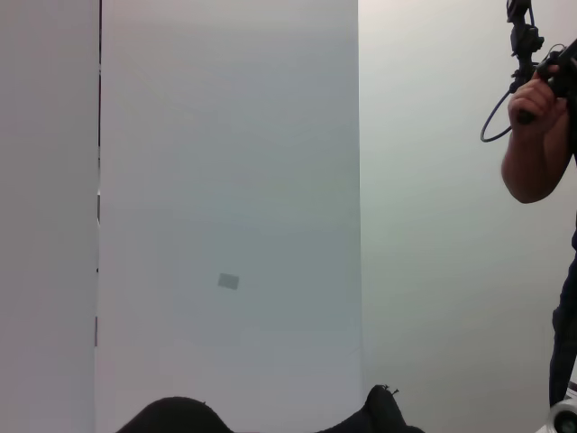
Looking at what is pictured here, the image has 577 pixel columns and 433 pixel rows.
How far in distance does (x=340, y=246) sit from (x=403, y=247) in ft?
3.196

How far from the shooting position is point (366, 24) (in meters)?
1.777

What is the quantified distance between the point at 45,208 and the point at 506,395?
1474 millimetres

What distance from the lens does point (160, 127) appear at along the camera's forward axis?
0.847m

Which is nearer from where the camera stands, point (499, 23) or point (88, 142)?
point (88, 142)

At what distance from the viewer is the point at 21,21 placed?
0.661 metres

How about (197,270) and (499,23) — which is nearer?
(197,270)

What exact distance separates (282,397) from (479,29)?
4.311 feet

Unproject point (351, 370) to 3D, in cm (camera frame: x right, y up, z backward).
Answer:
(10.3, -22.8, -82.9)

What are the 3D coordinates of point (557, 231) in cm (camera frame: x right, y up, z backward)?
(79.6, -3.6, -160.7)

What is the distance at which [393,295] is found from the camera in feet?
5.837

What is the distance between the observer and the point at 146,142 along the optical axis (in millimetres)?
846

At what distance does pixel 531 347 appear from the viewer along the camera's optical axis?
1638 mm

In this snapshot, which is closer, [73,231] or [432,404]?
[73,231]

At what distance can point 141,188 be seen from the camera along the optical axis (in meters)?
0.843

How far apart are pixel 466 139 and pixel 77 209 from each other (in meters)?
1.261

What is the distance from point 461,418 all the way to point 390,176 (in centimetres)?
78.4

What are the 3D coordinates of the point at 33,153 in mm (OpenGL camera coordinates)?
(-309, 81, -689)

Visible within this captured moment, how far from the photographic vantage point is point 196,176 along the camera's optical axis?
844 millimetres

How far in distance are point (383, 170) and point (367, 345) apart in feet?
1.887

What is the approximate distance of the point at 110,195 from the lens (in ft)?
2.763
